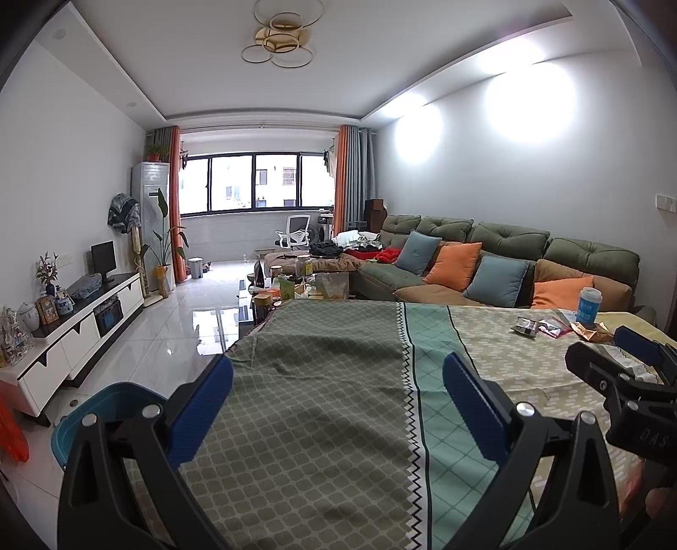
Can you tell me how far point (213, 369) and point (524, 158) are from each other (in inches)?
87.13

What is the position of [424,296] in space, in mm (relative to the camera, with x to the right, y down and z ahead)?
(522, 93, 1548)

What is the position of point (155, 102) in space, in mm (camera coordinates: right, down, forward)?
(-2038, -1996, 1815)

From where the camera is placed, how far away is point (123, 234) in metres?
2.14

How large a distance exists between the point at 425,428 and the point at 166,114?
375.5cm

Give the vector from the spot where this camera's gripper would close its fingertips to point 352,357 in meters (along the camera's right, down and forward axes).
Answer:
(0.015, 0.054, 0.166)

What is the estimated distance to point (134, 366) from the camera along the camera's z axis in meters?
1.25

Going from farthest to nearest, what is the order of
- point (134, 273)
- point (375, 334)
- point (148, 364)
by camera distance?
point (134, 273) > point (148, 364) > point (375, 334)

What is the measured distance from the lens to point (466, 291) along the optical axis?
155.3 cm

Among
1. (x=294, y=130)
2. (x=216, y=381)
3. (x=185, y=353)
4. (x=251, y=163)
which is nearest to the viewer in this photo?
(x=216, y=381)

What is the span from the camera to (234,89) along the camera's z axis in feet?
6.75

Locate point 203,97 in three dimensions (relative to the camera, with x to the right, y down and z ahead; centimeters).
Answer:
(-151.5, -205.9, 207.2)

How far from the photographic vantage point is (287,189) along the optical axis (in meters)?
4.66

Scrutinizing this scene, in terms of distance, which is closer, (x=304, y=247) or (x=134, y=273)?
(x=134, y=273)

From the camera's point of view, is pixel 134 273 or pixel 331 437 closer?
pixel 331 437

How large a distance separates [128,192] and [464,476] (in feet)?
11.80

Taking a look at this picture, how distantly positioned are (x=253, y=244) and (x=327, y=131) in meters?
2.33

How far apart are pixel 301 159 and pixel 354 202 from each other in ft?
5.82

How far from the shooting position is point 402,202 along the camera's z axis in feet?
10.35

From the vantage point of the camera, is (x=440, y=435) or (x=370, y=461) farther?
(x=440, y=435)

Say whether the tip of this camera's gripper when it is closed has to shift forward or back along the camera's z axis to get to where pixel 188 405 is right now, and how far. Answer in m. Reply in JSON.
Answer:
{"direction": "back", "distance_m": 0.063}

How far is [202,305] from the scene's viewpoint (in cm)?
238.8

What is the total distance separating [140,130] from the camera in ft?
7.34

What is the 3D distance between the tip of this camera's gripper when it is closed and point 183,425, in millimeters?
85

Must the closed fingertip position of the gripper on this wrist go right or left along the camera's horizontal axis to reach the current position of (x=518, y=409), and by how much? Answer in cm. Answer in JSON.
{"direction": "right", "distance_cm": 5.5}

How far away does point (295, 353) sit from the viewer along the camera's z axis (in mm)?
294

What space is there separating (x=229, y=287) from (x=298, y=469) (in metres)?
3.10
